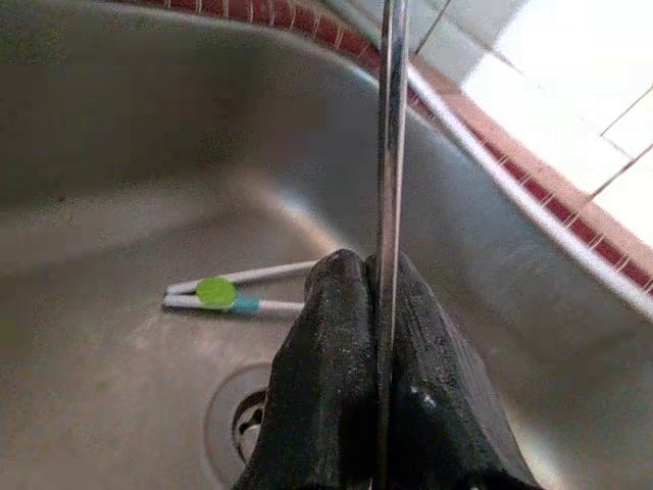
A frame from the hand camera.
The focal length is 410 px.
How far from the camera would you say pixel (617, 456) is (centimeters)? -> roughly 26.0 centimeters
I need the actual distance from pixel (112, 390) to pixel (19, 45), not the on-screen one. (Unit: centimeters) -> roughly 17.3 centimeters
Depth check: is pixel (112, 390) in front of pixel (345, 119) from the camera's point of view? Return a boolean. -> true
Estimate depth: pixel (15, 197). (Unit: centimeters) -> roughly 21.8 centimeters
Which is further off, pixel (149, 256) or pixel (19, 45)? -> pixel (149, 256)
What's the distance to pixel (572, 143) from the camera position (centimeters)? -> roughly 31.6 centimeters
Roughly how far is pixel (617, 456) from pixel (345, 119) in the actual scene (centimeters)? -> roughly 29.3 centimeters
